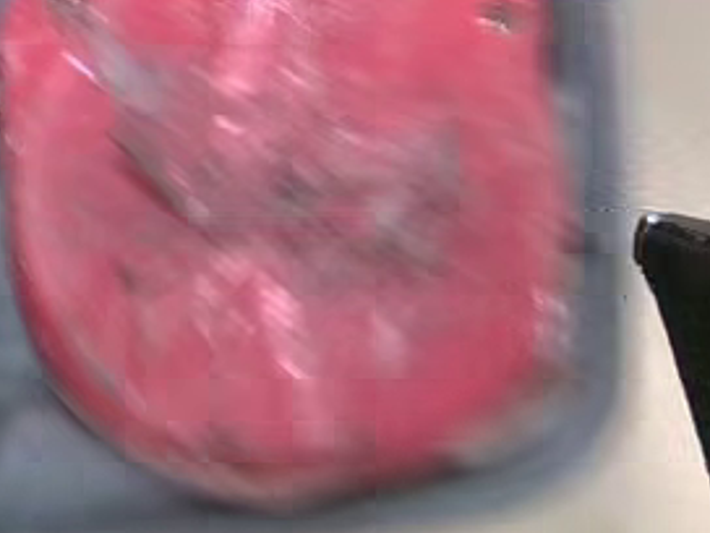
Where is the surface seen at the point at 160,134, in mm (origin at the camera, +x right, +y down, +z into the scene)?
(-20, -13, 102)

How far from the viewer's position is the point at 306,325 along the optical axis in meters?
0.105

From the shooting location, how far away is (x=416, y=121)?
4.34 inches

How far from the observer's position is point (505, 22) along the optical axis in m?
0.112

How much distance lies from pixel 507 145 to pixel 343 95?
0.75 inches

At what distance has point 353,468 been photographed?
10.6 cm

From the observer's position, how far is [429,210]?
11.1 centimetres

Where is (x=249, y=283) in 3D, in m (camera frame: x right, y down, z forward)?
(-0.011, 0.002, 0.104)

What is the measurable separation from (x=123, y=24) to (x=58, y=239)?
2.3 centimetres

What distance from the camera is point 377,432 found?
0.346ft

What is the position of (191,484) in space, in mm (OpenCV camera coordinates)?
(-16, 22, 103)

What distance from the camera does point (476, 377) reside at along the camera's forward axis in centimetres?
10.8

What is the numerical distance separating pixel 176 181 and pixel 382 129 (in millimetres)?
23

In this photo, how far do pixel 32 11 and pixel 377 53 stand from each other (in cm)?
3.6

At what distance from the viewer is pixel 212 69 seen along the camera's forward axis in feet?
0.340

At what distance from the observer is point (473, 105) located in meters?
0.112

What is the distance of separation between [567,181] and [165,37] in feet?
0.164

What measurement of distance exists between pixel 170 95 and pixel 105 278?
20mm
